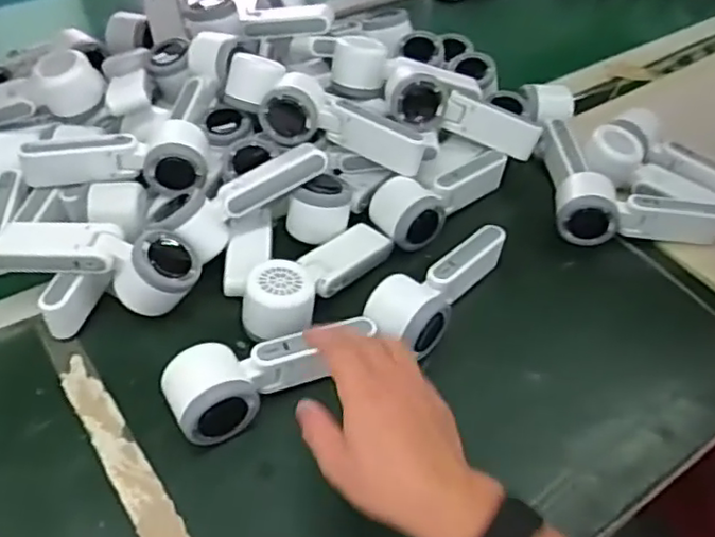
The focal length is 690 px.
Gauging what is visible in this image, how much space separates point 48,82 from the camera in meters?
0.674

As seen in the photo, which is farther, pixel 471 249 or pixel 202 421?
pixel 471 249

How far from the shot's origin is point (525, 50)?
3.884 ft

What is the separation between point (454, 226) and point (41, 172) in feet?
1.331

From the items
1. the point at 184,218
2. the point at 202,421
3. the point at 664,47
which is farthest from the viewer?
the point at 664,47

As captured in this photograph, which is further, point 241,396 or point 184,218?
point 184,218

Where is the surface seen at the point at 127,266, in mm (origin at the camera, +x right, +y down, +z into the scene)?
(-188, -1, 564)

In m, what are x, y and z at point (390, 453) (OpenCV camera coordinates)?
(0.019, 0.106, 0.395)

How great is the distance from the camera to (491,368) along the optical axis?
0.630m

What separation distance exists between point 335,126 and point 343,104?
2.2 centimetres

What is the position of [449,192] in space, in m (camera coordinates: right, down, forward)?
(0.091, -0.075, 0.681)

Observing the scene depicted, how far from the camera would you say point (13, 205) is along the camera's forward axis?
25.25 inches

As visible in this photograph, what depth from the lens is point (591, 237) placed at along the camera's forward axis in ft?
2.231

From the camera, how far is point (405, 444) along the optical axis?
39.4 cm

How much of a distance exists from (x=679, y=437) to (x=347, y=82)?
47.7 centimetres

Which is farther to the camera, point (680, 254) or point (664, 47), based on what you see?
point (664, 47)

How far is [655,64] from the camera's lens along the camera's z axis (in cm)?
93.8

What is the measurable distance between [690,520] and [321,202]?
0.902m

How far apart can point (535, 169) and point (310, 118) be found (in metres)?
0.272

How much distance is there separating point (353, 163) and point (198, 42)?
8.83 inches

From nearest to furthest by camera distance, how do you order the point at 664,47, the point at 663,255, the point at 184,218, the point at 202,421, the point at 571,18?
the point at 202,421
the point at 184,218
the point at 663,255
the point at 664,47
the point at 571,18

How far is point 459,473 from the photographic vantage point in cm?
39.5

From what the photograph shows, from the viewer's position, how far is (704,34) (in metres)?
1.008
